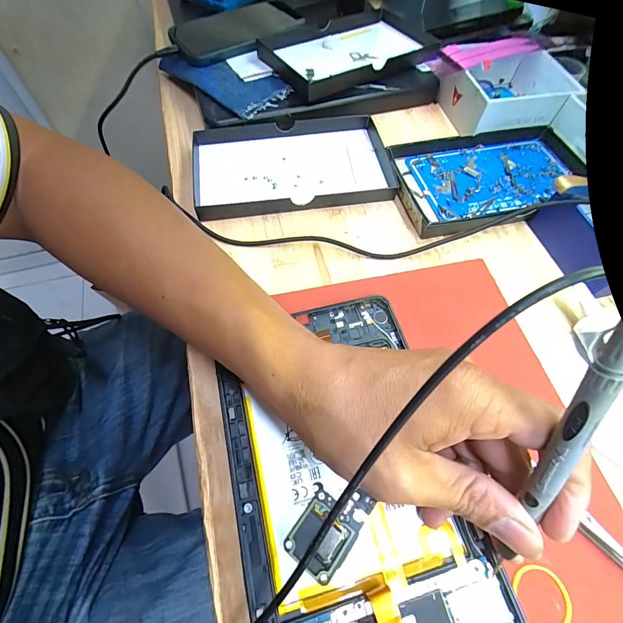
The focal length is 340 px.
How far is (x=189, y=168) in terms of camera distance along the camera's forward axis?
0.380m

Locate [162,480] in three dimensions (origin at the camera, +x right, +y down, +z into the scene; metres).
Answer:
(-0.328, 0.372, 0.742)

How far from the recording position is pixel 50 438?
34.1 cm

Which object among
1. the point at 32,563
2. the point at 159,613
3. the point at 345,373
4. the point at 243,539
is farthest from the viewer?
the point at 32,563

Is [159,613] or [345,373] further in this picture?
[159,613]

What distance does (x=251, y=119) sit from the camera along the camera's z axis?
0.335 meters

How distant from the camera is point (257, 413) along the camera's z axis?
0.203 metres

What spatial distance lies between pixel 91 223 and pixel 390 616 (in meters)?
0.256

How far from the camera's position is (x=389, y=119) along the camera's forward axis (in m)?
0.357

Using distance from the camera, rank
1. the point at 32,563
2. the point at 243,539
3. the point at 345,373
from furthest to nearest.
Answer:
the point at 32,563
the point at 243,539
the point at 345,373

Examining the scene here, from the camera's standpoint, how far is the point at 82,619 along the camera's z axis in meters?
0.260

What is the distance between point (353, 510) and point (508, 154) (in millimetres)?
343

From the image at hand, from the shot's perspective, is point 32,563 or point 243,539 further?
point 32,563

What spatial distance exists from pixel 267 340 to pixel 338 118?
0.846 feet

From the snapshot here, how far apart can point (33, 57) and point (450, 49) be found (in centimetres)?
87.1

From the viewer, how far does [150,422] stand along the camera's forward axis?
0.390m

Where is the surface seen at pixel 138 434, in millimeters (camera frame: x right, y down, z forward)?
(-192, 136, 374)

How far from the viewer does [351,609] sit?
0.160 meters

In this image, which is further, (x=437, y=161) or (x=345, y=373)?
(x=437, y=161)

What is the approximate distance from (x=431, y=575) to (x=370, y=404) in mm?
102

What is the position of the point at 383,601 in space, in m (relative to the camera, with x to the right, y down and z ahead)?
(0.033, 0.132, 0.153)

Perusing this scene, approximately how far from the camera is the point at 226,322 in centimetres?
16.9

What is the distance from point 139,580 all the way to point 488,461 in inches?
11.89
